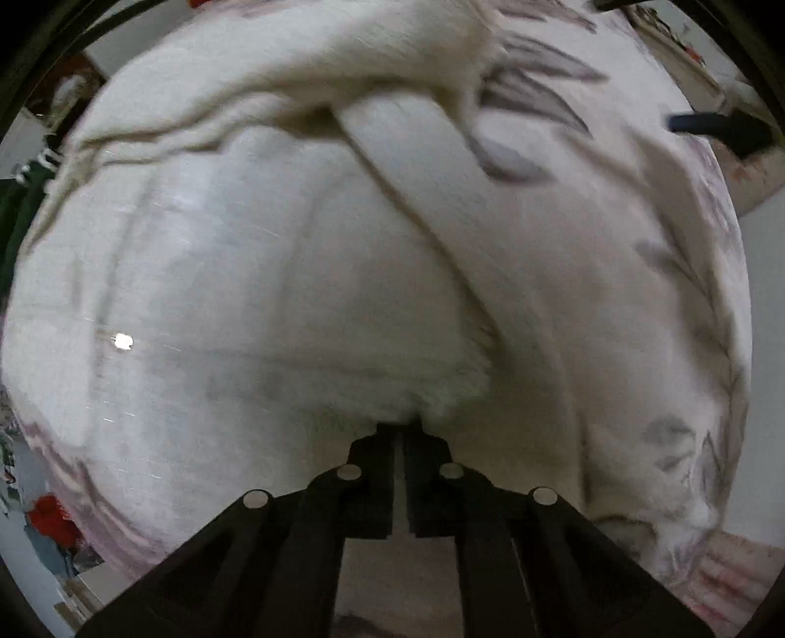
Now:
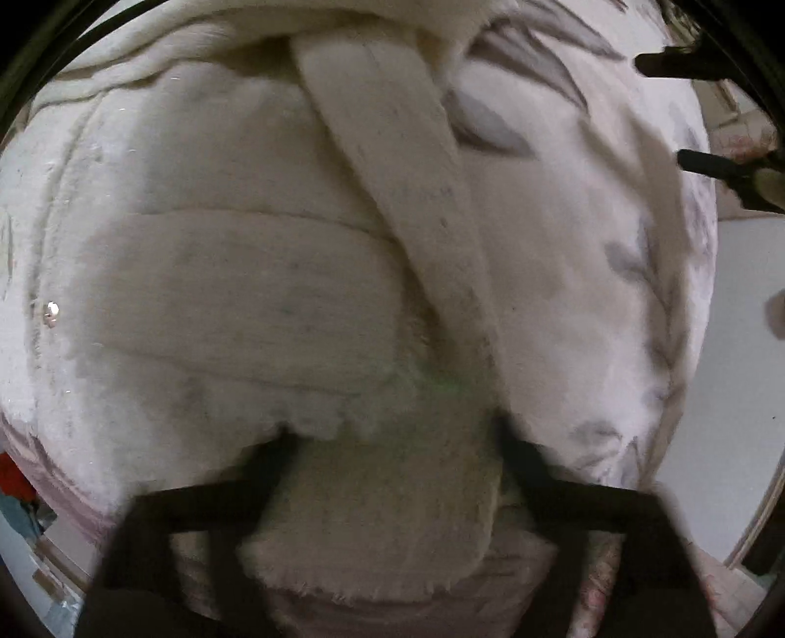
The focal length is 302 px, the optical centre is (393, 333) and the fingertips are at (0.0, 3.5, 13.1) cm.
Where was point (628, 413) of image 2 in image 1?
[696, 407]
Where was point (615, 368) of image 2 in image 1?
[673, 360]
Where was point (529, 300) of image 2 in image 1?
[577, 303]
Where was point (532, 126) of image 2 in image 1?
[546, 154]
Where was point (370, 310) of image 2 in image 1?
[432, 306]
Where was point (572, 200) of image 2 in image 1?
[595, 210]
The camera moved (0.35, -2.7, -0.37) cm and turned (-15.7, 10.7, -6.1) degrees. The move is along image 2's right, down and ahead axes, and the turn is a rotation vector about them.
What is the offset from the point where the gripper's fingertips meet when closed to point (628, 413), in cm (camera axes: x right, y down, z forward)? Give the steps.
Same point in image 1: (696, 407)
Lens distortion: too large to triangulate
Estimated depth: about 14.8 cm
Right of the camera: about 15.4 cm
Down from the camera: about 5.3 cm
Offset = (right, down, depth) - fingertips = (15.4, 5.3, 14.8) - (0.0, 3.5, 13.1) = (15.4, 1.8, 1.7) cm
Is that point where the fingertips would close? no
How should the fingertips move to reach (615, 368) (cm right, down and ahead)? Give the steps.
Same point in image 1: (673, 360)
Lens distortion: too large to triangulate
Estimated depth: about 14.4 cm
Right of the camera: about 13.4 cm
Down from the camera: about 2.1 cm
Offset = (right, down, depth) - fingertips = (13.4, 2.1, 14.4) - (0.0, 3.5, 13.1) = (13.4, -1.4, 1.3) cm
Is that point where the fingertips would close? no
